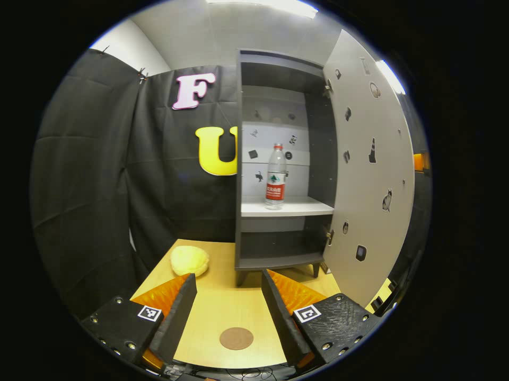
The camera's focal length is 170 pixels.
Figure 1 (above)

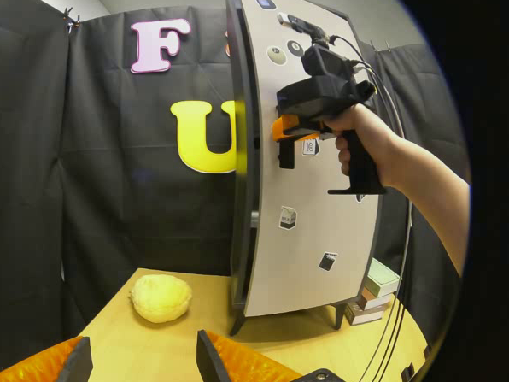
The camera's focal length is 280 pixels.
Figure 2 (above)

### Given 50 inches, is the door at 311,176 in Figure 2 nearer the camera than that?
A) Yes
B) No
A

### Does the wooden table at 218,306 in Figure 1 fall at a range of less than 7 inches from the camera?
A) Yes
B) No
B

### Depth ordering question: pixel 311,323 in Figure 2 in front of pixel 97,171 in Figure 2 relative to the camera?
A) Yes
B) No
A

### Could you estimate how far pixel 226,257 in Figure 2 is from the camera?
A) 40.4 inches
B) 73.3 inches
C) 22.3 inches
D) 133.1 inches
A

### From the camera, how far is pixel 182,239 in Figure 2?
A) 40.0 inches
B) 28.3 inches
A

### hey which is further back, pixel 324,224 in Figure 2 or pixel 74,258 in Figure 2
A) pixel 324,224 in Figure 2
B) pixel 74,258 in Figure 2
B

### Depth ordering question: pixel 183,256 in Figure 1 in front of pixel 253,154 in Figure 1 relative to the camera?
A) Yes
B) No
A

